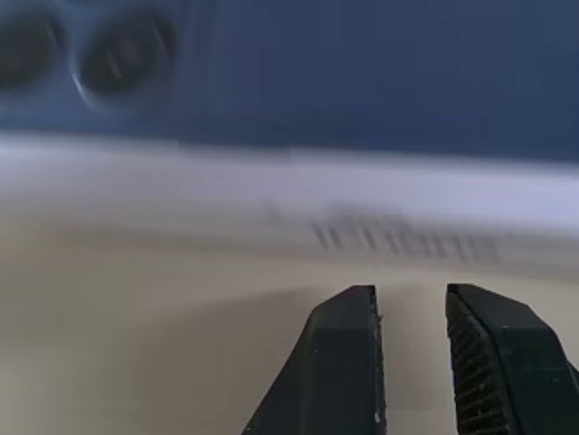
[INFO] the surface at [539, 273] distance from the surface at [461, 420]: 2.6cm
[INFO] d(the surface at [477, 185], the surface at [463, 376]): 2.5cm
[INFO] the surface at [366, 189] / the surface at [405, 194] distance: 0.5cm
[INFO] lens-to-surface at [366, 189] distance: 9.2cm
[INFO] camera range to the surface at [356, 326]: 7.9cm
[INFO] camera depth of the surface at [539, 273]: 9.7cm
